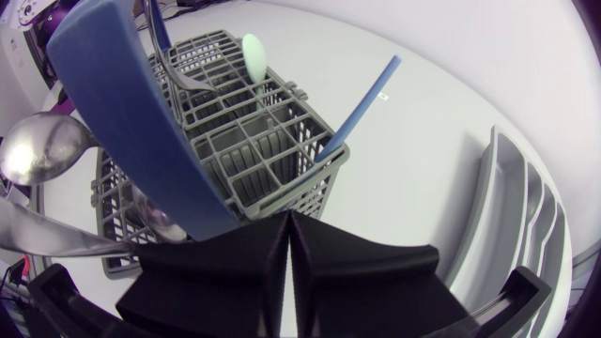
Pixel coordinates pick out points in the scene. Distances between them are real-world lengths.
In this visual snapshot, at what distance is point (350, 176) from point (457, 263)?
16.9 centimetres

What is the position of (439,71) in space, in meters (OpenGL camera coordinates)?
(0.368, 0.216, -0.406)

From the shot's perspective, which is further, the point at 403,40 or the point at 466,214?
the point at 403,40

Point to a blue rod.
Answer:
[362, 103]

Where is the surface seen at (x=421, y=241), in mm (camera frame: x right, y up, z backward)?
(144, -93, -194)

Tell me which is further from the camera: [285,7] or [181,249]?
[285,7]

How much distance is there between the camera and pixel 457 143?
27.5 centimetres

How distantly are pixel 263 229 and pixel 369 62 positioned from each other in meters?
0.436

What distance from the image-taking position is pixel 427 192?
0.228 m

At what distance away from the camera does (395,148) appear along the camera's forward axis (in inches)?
10.55

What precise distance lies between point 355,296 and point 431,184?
260mm

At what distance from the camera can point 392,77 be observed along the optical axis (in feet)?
1.215

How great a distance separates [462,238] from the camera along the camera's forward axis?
0.618ft

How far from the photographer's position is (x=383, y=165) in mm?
253

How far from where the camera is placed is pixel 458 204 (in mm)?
215

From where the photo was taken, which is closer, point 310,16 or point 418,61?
point 418,61

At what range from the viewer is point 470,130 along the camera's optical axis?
0.957 ft

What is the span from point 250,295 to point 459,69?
617mm
